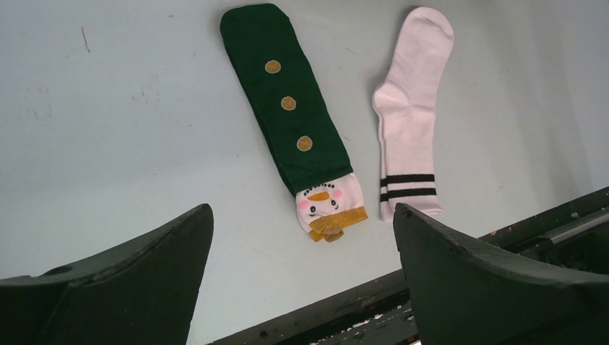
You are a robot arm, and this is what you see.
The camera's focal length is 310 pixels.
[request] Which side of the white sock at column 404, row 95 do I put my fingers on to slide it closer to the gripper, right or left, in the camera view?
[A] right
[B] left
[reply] A
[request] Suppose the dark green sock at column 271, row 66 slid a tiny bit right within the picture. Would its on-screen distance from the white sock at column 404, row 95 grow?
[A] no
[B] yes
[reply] A
